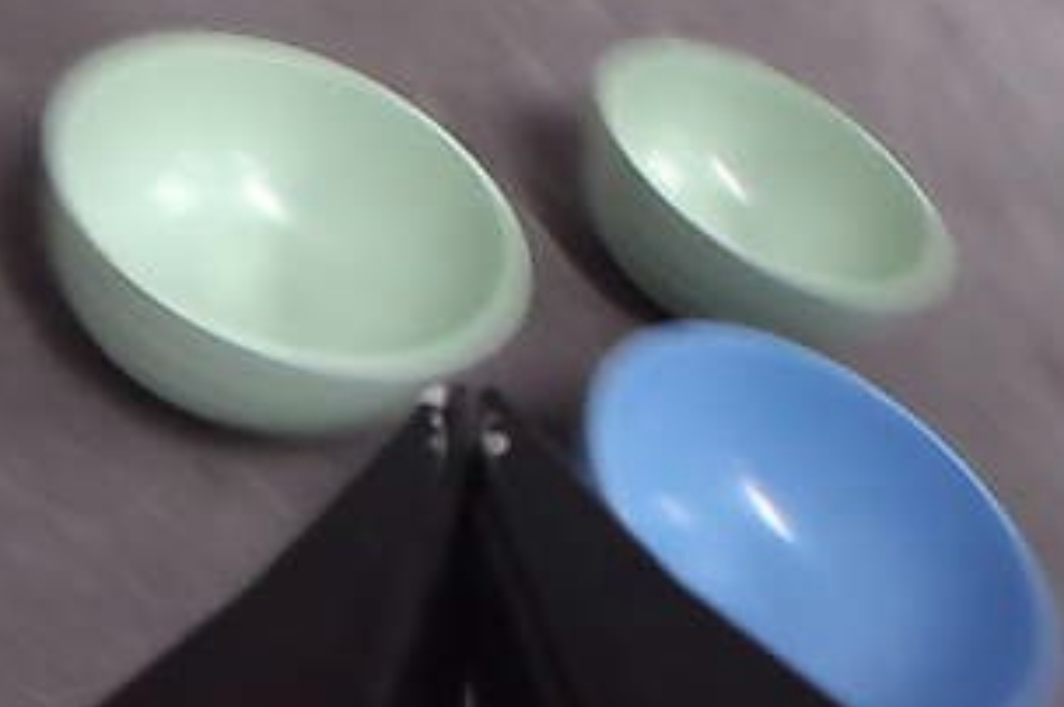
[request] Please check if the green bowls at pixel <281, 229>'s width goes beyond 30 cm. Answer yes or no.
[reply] no
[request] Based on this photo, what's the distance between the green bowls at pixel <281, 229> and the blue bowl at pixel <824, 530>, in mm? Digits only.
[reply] 189
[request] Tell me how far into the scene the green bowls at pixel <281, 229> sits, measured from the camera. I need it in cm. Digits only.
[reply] 49.3
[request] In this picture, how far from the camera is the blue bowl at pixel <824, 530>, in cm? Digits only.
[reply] 48.1
